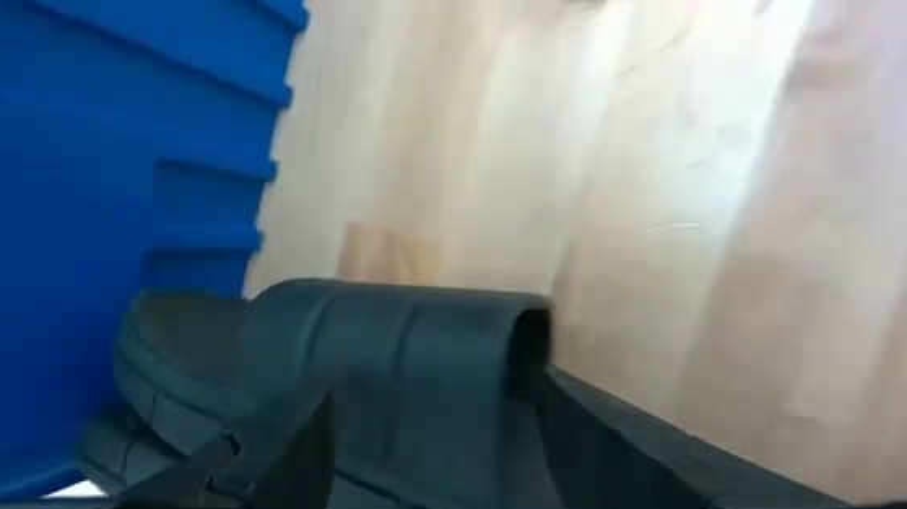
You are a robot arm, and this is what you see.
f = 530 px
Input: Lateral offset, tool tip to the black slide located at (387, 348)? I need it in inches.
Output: left: 0.4 in
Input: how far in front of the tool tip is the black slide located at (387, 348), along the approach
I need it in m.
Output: 0.014 m
